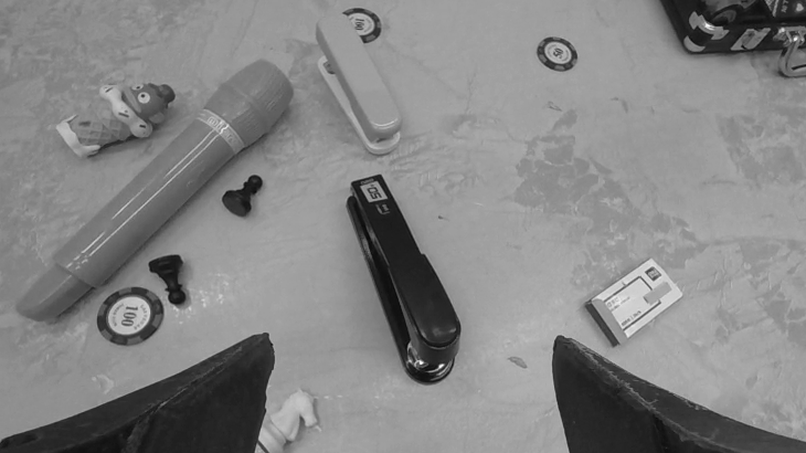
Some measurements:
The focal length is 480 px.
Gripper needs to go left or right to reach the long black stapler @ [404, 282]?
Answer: left
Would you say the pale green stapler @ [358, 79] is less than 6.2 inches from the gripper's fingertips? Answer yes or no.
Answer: no
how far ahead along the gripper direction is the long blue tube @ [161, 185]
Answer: 6.9 inches
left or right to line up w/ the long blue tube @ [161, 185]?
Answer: left
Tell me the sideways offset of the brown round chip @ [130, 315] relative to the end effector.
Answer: left by 7.8 inches
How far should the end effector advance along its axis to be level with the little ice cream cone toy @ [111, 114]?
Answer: 8.7 inches
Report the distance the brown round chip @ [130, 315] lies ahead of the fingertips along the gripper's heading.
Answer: 4.2 inches
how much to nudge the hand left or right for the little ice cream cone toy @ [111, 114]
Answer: left by 8.7 inches
